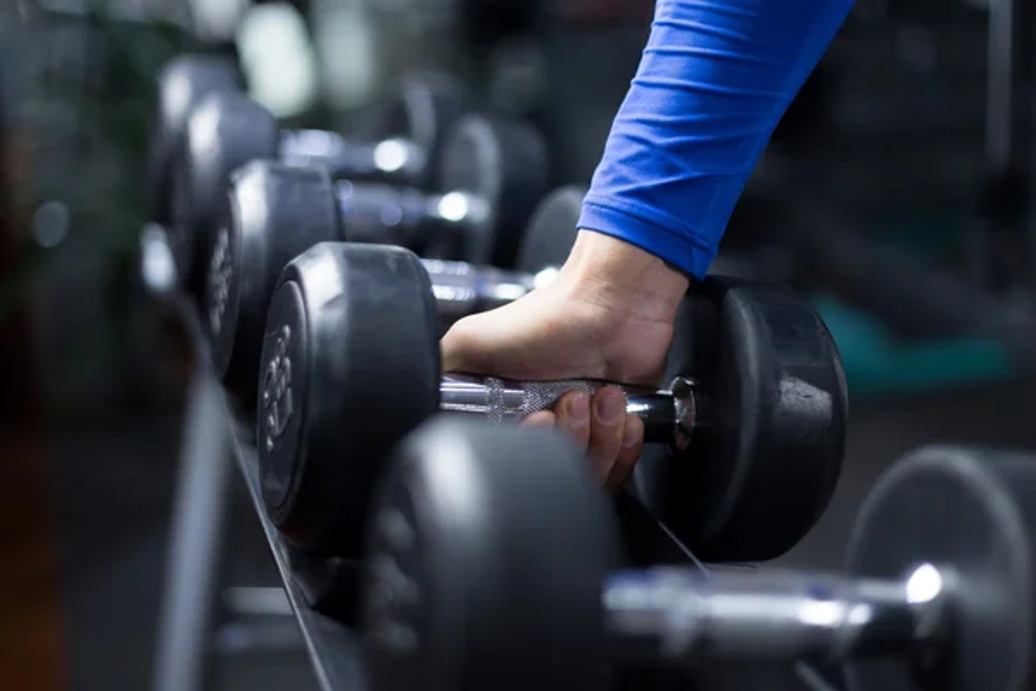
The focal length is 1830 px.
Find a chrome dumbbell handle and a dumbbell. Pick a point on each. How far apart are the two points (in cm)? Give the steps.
Chrome dumbbell handle: at (772, 614), depth ≈ 72.5 cm
Dumbbell: at (397, 384), depth ≈ 79.9 cm
Offset across the image ≈ 17.8 cm
Depth offset = 79.9 - 72.5 = 7.4 cm
Distance = √(offset across the image² + depth offset²) = √(17.8² + 7.4²) = 19.3 cm
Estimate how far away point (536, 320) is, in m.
0.901
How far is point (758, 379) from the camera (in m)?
0.845
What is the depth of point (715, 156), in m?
0.906
